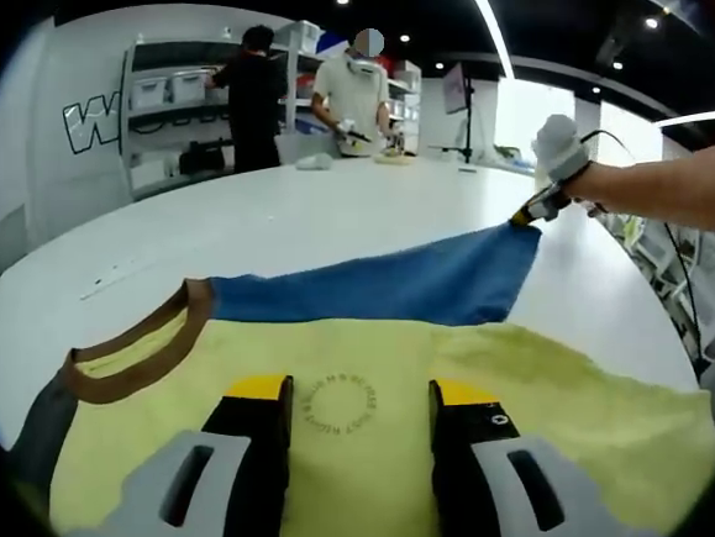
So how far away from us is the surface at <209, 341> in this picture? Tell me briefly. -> Around 5.3 in.
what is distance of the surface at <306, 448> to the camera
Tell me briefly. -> 3.4 in.
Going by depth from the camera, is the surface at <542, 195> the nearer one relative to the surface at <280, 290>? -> No.
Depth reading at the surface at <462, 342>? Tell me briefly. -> Roughly 5.4 in from the viewpoint.
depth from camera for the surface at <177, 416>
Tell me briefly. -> 3.4 in from the camera.
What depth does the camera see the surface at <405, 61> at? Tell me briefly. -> That's 150.6 in.
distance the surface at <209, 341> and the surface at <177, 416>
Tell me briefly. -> Somewhere around 2.1 in.
